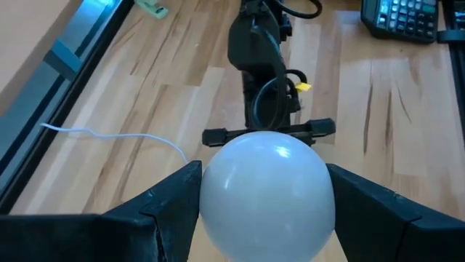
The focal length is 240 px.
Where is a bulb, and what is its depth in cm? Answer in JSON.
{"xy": [267, 195], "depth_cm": 8.3}
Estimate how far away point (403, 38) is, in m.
0.45
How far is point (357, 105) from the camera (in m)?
0.41
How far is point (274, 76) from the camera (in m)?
0.29
